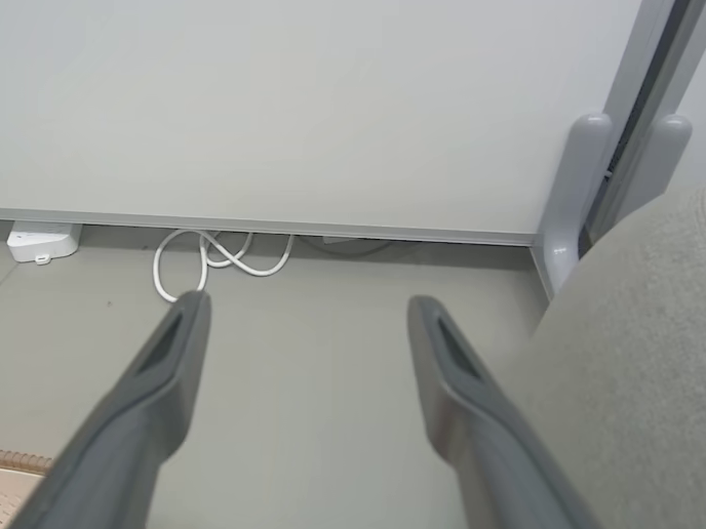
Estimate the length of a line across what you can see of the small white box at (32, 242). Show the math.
Physical span ≈ 9.8 cm
Opposite edges: (7, 241), (77, 245)
Span in pixels = sqrt((77 - 7)^2 + (245 - 241)^2) = 70 px
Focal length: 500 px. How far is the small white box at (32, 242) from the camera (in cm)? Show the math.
Depth = focal length * physical span / span in pixels = 500 * 9.8 / 70 = 70.0 cm
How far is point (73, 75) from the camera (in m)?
0.551
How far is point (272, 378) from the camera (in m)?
0.578
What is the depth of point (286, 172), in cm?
60.4
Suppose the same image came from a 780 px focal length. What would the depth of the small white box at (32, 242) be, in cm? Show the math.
Depth = focal length * physical span / span in pixels = 780 * 9.8 / 70 = 109.2 cm
